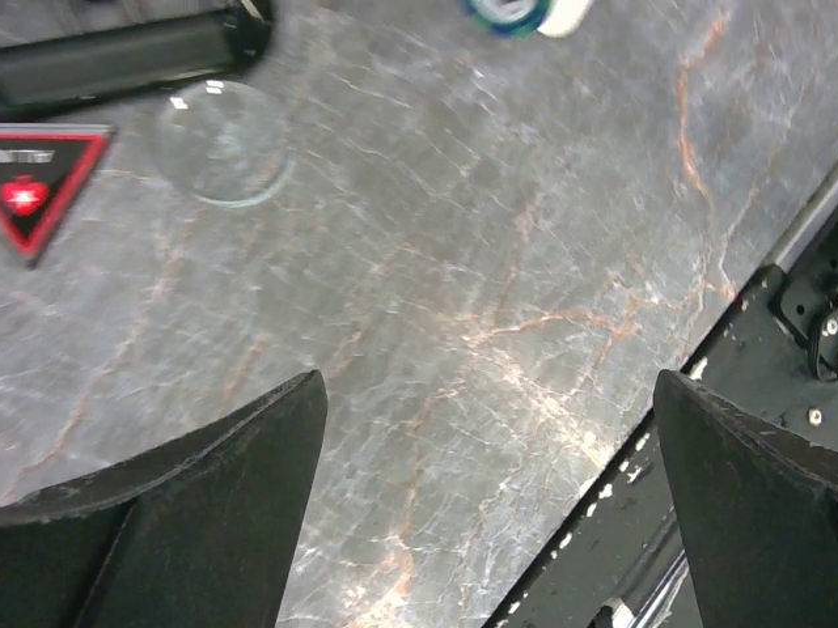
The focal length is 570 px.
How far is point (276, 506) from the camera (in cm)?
11.4
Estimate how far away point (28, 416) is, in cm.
23.4
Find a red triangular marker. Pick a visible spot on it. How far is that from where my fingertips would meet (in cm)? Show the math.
Where the fingertips would meet: at (489, 386), depth ≈ 14.9 cm
Red triangular marker: at (22, 185), depth ≈ 23.4 cm
Forward = object depth - fingertip depth = 23.4 - 14.9 = 8.5 cm
Right of the fingertips ≈ -19.6 cm
Down from the fingertips ≈ -7.3 cm
Distance = sqrt(forward^2 + right^2 + down^2) = sqrt(8.5^2 + (-19.6)^2 + (-7.3)^2) = 22.6 cm
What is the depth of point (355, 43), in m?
0.285
